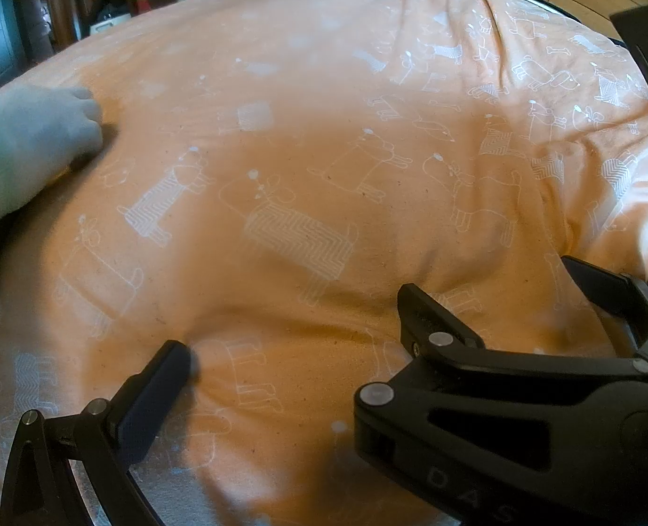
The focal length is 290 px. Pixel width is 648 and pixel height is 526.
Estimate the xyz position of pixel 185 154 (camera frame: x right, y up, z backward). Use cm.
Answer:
(-7.1, 5.6, -12.9)

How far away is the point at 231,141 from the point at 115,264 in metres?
0.08

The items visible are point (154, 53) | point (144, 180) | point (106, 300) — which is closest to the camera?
point (106, 300)

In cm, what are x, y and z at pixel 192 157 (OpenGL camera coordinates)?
(-6.6, 5.3, -12.8)

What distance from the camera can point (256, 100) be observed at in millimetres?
152

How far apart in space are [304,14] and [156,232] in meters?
0.32

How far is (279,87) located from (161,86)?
11.0cm

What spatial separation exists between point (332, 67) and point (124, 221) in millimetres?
175

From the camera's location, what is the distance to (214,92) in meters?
0.16

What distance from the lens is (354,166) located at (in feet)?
0.42

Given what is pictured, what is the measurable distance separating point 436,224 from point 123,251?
13.9 centimetres

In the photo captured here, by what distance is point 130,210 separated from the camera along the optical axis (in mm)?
112

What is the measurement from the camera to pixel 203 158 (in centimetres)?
12.8

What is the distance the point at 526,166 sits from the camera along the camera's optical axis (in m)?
0.13

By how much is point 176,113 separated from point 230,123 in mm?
48

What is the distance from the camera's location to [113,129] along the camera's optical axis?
5.73 inches

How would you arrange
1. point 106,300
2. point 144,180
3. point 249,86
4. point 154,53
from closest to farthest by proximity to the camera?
point 106,300 → point 144,180 → point 249,86 → point 154,53

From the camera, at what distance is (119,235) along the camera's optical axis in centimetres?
10.6

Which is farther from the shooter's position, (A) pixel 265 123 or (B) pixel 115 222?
(A) pixel 265 123

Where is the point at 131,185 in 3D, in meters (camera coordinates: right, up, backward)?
(-0.096, 0.039, -0.118)

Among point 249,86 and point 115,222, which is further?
point 249,86

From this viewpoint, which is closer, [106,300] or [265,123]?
[106,300]

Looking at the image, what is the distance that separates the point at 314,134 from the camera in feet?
0.45
